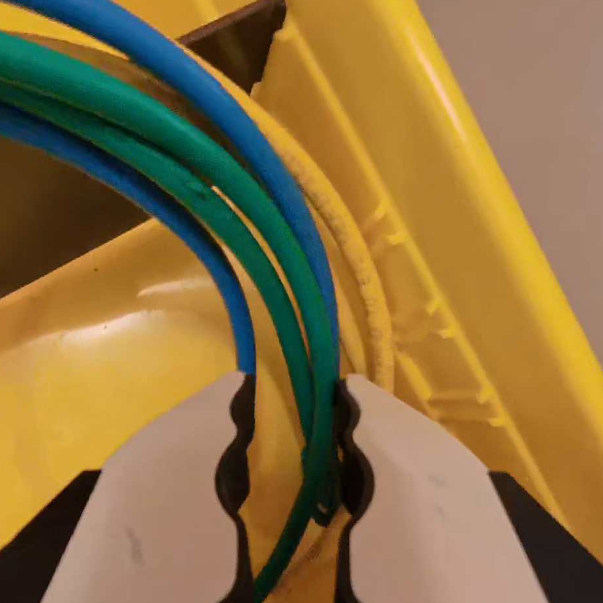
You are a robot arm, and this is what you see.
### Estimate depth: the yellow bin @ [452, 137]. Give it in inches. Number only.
3.8

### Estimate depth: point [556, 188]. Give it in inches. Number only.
8.7

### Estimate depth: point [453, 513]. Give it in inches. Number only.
3.1

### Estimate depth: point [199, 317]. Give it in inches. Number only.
7.0

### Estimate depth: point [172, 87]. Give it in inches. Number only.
3.9

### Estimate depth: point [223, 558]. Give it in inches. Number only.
2.7

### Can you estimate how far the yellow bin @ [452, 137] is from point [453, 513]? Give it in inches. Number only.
2.5

